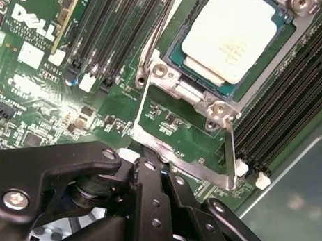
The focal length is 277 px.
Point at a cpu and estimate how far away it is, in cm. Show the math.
Pixel: (230, 34)
Opposite edges: (198, 14), (259, 57)
Size in pixels = sqrt((259 - 198)^2 + (57 - 14)^2) = 75 px
Physical size: about 4.4 cm
Distance from the camera = focal length * physical size / size in pixels = 277 * 4.4 / 75 = 16.3 cm
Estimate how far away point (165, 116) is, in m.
0.186
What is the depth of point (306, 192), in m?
0.174
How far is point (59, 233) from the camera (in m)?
0.248
